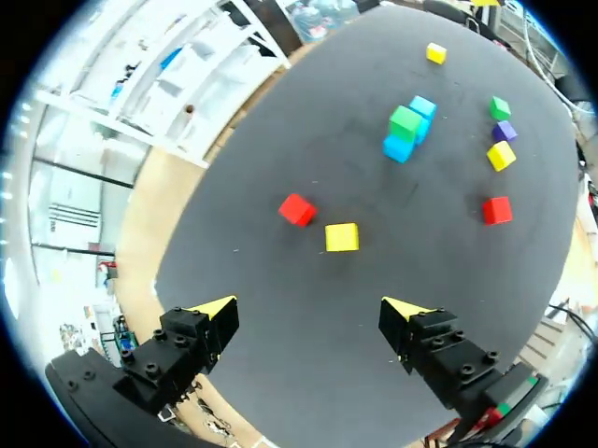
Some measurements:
Prompt: how far away is the red cube at (297, 210) from the camera in this shot
(in m) Number only.
Response: 0.243

Prompt: How far away from the viewer does the surface at (388, 92) sit (m)? Number only.
Response: 0.245

Prompt: What's the z-distance of the surface at (308, 153) from the camera (m)? Number only.
Response: 0.280

Prompt: The surface at (152, 197) vs the surface at (331, 286): is the first one farther from the camera?
Response: Yep

Prompt: Which is nearest the camera out of the surface at (152, 294) and the surface at (202, 113)?
Response: surface at (202, 113)

Prompt: How far off is the surface at (161, 243) from whoever took this picture (m)? Number only.
Response: 1.464

